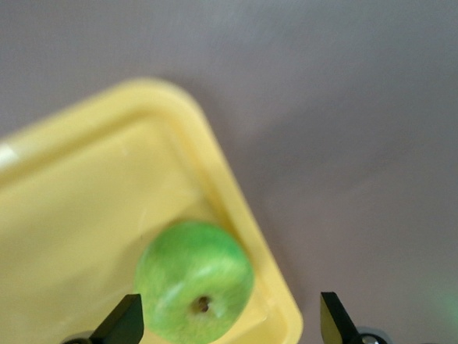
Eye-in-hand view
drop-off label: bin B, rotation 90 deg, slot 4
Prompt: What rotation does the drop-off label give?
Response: The drop-off label gives a rotation of 90 deg.

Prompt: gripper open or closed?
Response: It's open, with a clear gap between the two fingers.

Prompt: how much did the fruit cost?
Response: Can't tell from a photo.

Prompt: Does the end effector need a leftward or rightward shift to align with the apple at pixel column 193, row 284? Tell me briefly.
Response: left

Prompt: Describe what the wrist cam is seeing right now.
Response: A green apple sits in a yellow plastic tray with rounded corners, on a plain grey surface. Two dark gripper fingers show at the bottom edge, and the image is a bit blurry.

